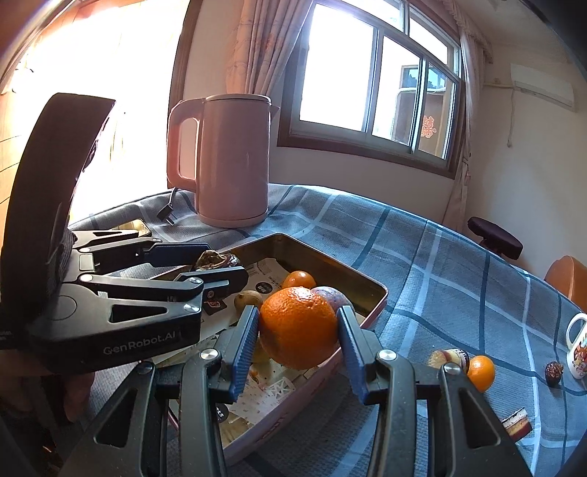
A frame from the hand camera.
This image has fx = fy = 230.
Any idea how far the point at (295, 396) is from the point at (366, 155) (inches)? approximately 57.0 in
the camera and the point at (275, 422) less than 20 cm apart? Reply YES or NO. YES
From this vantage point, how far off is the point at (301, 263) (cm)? approximately 26.2 cm
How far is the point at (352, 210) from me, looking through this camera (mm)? approximately 391 mm
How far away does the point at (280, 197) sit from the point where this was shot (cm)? approximately 46.6 cm
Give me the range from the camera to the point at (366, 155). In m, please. approximately 1.290 m
